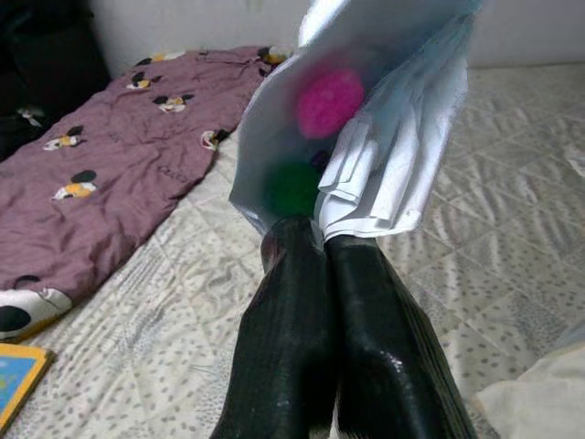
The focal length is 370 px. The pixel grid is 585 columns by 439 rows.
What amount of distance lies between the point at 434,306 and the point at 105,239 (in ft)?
1.762

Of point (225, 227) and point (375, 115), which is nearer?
point (375, 115)

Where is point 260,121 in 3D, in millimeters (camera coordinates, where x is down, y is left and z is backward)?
(-24, 8, -94)

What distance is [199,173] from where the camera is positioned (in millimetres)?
843

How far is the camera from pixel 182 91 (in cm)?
121.8

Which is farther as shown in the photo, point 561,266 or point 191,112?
point 191,112

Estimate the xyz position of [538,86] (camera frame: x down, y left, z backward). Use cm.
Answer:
(-35.5, -66.9, -101.2)

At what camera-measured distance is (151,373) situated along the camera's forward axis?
0.472 metres

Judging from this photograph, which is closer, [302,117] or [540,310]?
[302,117]

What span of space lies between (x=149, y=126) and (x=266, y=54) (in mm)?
497

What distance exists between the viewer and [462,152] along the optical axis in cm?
80.1

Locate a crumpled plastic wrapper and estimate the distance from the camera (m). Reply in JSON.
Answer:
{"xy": [366, 110], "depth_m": 0.099}

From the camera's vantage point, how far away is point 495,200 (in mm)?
664

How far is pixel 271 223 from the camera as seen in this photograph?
0.112 m

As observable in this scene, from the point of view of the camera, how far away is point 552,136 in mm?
811

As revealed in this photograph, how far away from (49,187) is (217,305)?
58.7 cm

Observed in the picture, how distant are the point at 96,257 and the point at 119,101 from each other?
78.9 centimetres

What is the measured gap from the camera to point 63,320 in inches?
22.15
